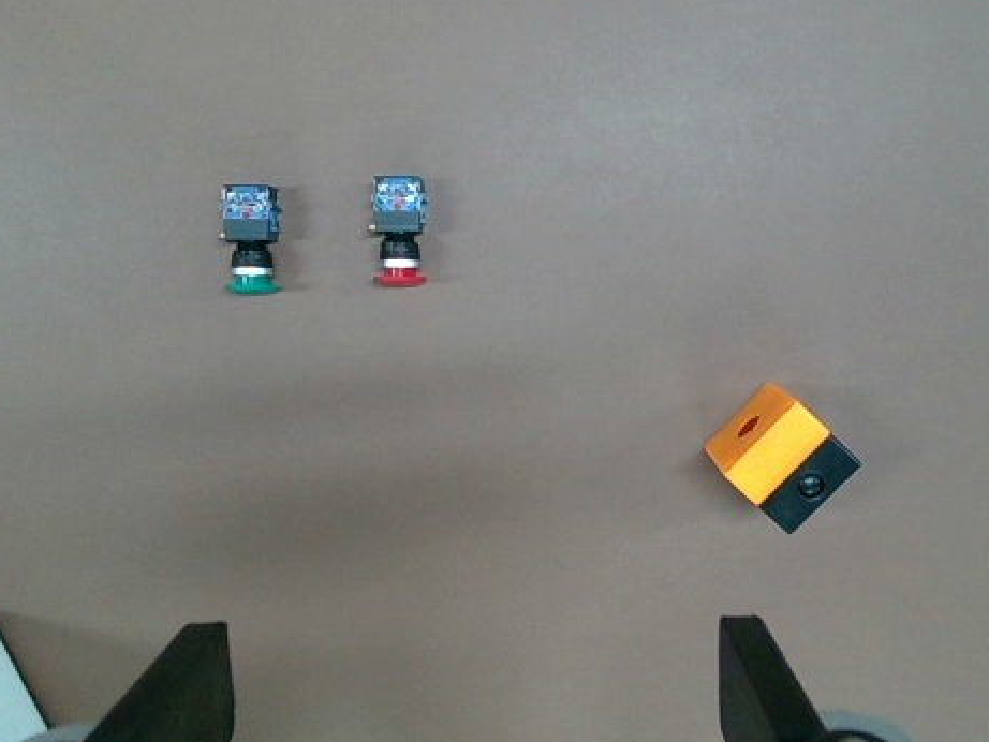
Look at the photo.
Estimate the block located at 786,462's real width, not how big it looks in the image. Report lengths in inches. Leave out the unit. 3.5
